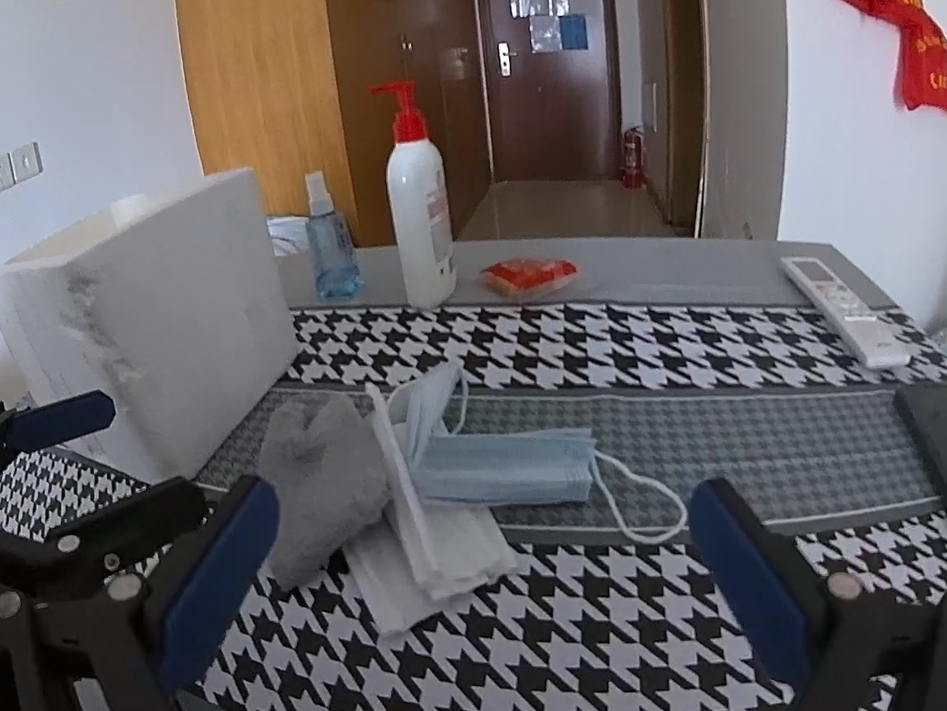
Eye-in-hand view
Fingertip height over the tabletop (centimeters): 10.4
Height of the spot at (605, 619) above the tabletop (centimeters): 0.0
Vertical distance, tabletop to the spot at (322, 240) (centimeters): 6.5
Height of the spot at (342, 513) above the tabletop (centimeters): 2.8
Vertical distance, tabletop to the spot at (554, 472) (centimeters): 2.4
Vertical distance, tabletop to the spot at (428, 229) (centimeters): 7.5
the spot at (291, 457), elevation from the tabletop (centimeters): 2.1
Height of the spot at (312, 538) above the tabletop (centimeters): 2.1
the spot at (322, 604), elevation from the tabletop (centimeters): 0.0
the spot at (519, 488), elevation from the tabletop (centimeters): 2.3
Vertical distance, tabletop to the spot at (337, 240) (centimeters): 6.1
